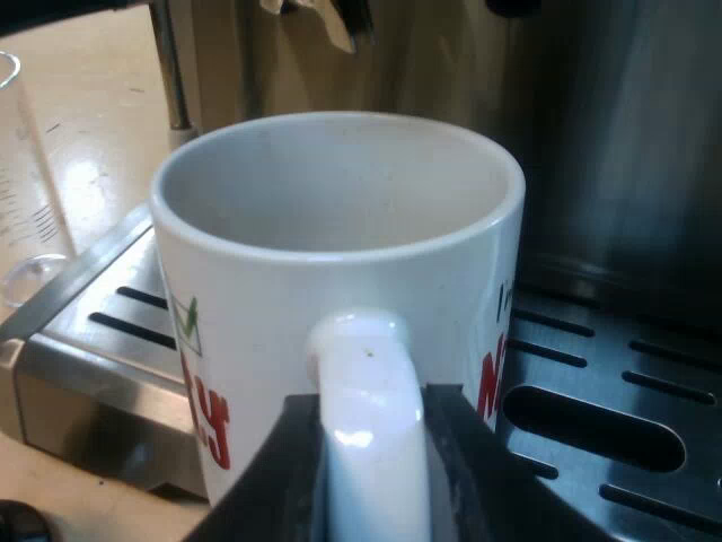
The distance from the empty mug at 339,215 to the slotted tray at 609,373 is 0.112 metres.
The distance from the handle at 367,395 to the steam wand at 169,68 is 0.209 metres.
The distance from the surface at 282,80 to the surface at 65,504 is 0.181 metres.
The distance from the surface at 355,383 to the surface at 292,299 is 0.025 metres.
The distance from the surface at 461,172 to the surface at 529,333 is 0.095 metres.
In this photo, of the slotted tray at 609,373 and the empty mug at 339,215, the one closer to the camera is the empty mug.
